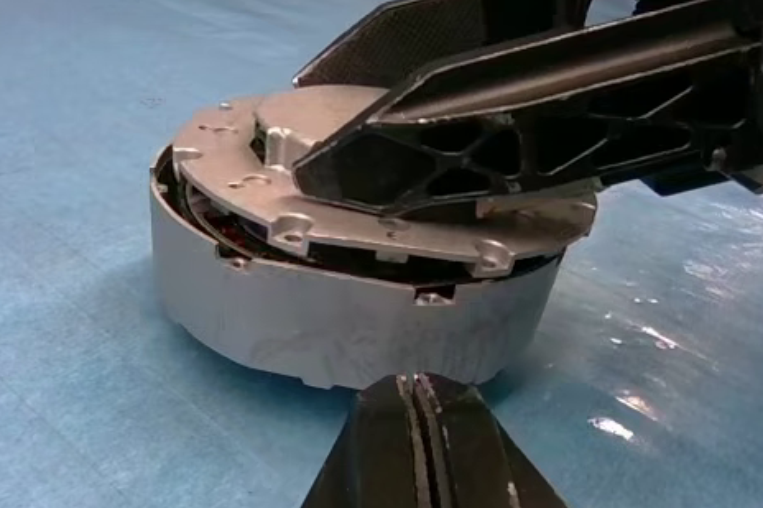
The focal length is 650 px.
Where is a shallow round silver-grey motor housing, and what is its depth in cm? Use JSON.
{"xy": [323, 295], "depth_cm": 11.6}
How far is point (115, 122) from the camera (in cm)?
25.7
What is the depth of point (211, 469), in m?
0.122
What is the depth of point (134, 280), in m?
0.167
